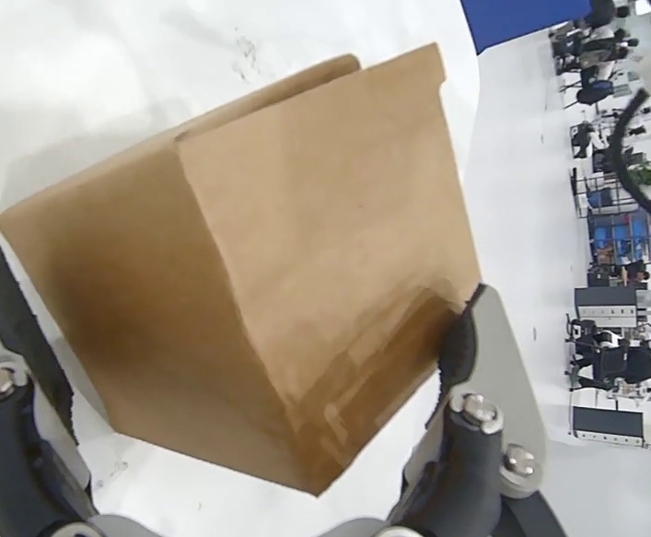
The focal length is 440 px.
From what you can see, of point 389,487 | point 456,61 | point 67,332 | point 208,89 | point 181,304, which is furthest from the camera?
point 456,61

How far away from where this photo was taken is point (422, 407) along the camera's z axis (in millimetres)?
366

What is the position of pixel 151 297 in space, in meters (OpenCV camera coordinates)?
(-0.037, 0.006, 0.091)

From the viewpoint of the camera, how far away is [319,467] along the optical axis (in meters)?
0.10

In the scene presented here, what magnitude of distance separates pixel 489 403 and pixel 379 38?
1.069 ft

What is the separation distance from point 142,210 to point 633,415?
736.7cm

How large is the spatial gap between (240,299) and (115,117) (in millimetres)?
105

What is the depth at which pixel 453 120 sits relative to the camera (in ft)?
1.59

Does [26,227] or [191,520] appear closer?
[26,227]

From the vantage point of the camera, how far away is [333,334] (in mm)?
99

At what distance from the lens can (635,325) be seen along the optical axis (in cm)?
637.7

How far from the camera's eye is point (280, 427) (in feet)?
0.30

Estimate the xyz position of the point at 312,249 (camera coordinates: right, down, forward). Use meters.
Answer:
(-0.003, -0.004, 0.094)

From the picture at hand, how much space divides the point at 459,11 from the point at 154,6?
478mm

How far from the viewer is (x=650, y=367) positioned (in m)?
6.14

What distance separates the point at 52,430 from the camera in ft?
0.24

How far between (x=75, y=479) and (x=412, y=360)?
83 millimetres

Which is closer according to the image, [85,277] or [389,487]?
[85,277]

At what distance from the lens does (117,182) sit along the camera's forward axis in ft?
0.26

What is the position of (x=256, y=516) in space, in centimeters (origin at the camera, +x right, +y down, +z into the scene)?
(-3.0, 11.2, 19.5)

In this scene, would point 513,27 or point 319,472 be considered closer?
point 319,472

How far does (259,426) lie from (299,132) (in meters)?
0.06

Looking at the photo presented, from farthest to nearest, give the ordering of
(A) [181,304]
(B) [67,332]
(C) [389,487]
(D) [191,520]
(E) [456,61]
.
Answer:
(E) [456,61] → (C) [389,487] → (D) [191,520] → (B) [67,332] → (A) [181,304]
